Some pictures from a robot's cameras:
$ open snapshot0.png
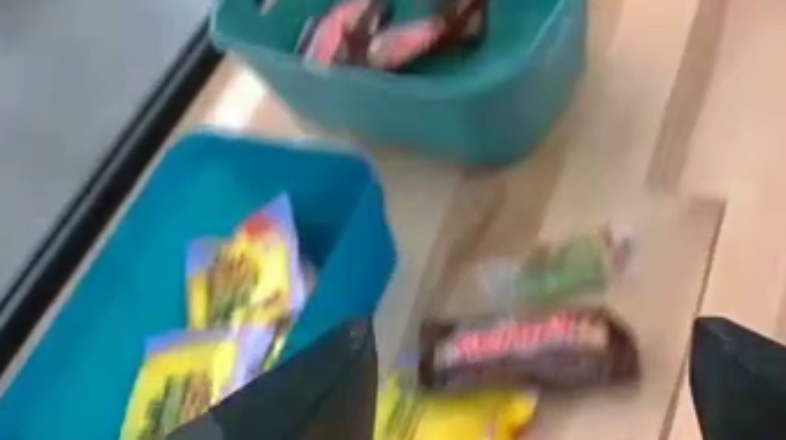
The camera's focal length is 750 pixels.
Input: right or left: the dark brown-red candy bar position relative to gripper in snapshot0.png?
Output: right
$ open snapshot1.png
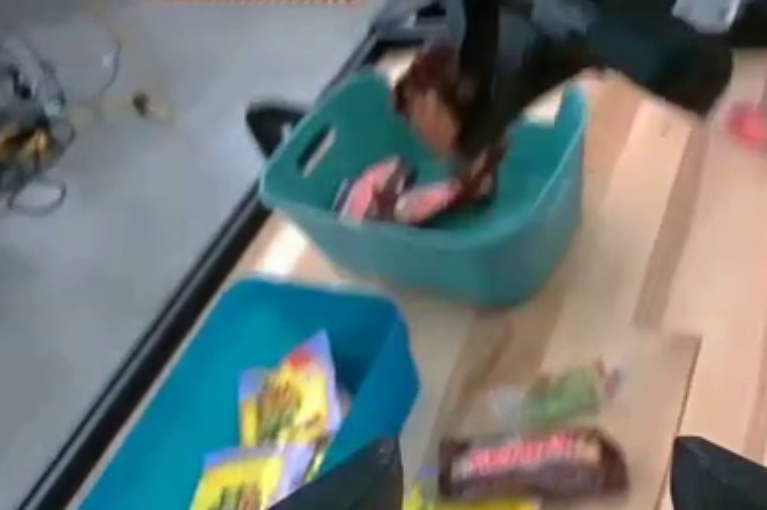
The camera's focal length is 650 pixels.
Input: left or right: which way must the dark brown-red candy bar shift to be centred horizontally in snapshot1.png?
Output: left
